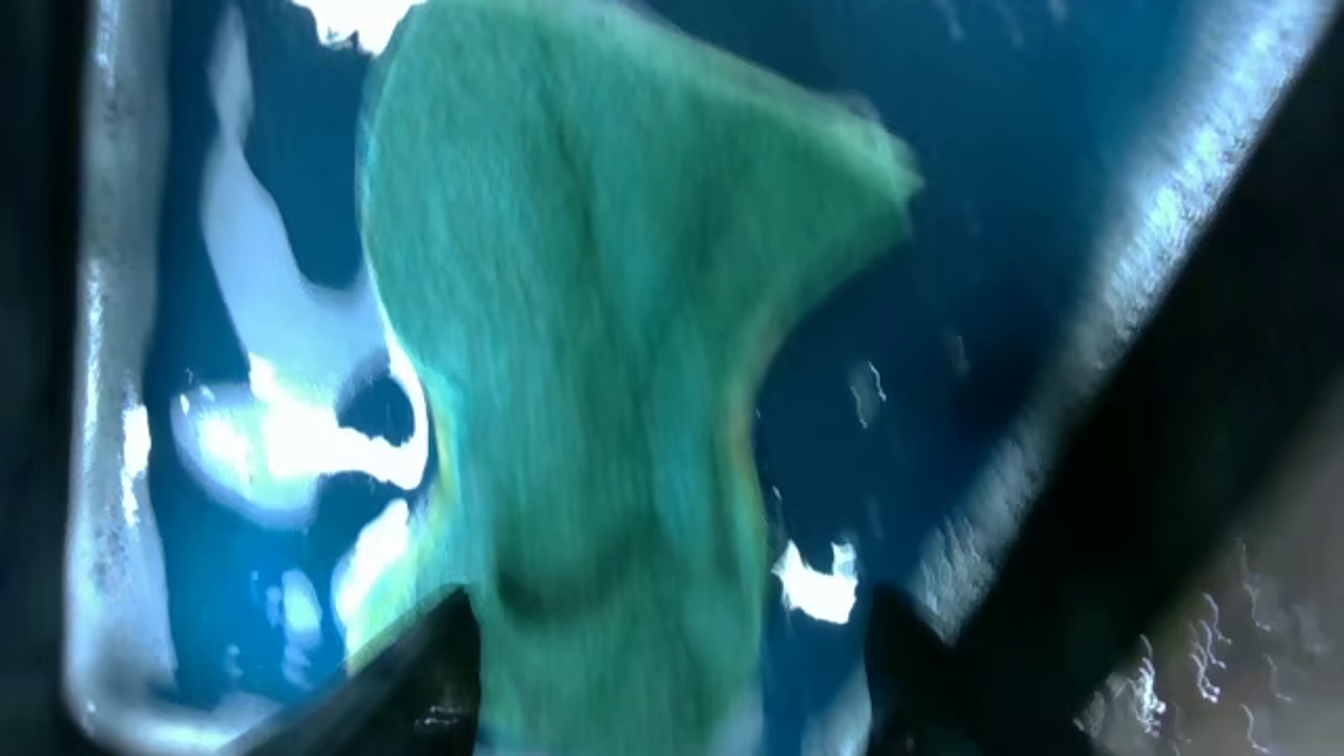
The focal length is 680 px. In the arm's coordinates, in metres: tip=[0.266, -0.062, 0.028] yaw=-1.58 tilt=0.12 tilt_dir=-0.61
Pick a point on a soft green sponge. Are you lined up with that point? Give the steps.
Soft green sponge: at (610, 379)
Where the gripper would land: (658, 529)
Gap right in the picture ≈ -0.008 m
Gap up in the picture ≈ 0.027 m
Picture right, in the arm's axes = (cos(yaw), sin(yaw)) = (cos(-1.58), sin(-1.58)) = (-0.009, -1.000)
Picture up, in the arm's axes = (-sin(yaw), cos(yaw)) = (1.000, -0.009)
Move = gap right × picture right + gap up × picture up = -0.008 × (-0.009, -1.000) + 0.027 × (1.000, -0.009) = (0.027, 0.008) m
New position = tip + move = (0.266, -0.062) + (0.027, 0.008) = (0.293, -0.054) m
Length of the move = √(0.027² + 0.008²) = 0.028 m
Lined up (within 0.02 m)? 0.028 ≥ 0.02, so no
